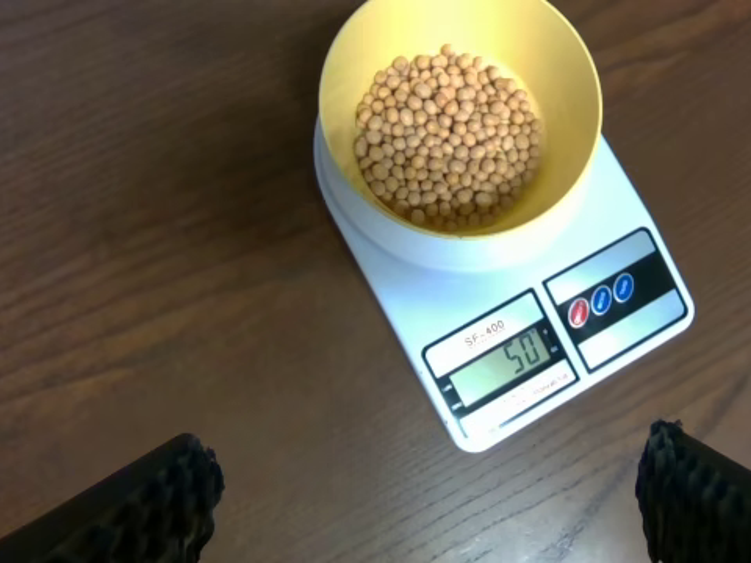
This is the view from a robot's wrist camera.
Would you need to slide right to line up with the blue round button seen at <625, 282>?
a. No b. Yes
b
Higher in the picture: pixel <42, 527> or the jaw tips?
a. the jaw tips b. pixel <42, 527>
a
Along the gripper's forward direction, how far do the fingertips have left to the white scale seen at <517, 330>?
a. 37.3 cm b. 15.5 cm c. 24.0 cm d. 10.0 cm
b
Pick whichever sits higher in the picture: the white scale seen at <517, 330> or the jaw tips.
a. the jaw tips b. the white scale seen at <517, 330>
b
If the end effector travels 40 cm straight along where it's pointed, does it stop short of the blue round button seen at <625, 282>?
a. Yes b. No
b
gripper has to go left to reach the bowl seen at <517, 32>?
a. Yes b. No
b
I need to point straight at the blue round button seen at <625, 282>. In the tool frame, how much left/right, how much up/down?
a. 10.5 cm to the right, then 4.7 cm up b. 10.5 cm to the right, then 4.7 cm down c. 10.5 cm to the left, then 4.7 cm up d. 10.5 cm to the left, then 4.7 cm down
b
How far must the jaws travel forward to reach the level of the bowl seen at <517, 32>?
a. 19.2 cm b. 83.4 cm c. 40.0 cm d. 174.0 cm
a
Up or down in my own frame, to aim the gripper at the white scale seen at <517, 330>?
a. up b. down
b
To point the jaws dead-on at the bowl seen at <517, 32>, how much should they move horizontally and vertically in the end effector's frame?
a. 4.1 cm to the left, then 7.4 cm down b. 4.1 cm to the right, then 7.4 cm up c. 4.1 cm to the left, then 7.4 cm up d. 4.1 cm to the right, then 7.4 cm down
b
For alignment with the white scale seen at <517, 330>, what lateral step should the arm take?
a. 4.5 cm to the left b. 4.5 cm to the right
b
